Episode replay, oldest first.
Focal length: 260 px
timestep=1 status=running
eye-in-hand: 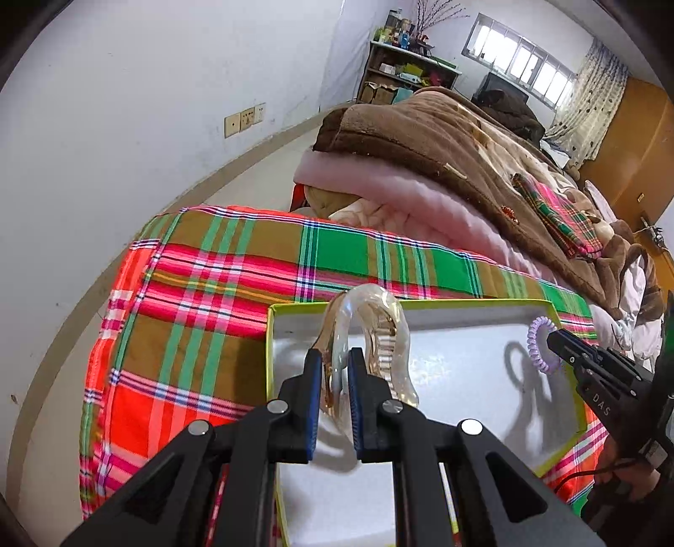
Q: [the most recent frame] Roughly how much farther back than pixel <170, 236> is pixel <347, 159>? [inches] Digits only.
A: 6.5
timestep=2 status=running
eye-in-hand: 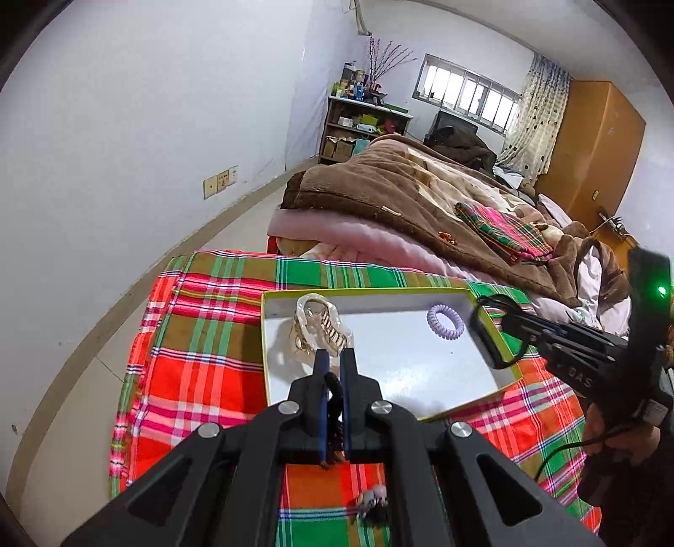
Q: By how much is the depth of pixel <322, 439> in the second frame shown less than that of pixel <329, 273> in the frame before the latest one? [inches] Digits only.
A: 5.2
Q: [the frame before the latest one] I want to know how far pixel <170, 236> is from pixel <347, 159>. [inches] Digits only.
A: 10.9
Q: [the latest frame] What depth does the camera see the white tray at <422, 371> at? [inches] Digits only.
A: 10.3
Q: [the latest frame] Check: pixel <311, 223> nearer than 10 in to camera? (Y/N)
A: N
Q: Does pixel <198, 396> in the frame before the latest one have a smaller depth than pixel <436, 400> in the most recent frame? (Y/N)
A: Y
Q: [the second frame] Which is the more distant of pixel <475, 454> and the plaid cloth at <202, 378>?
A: plaid cloth at <202, 378>
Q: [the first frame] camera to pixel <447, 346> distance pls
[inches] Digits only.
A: 7.4
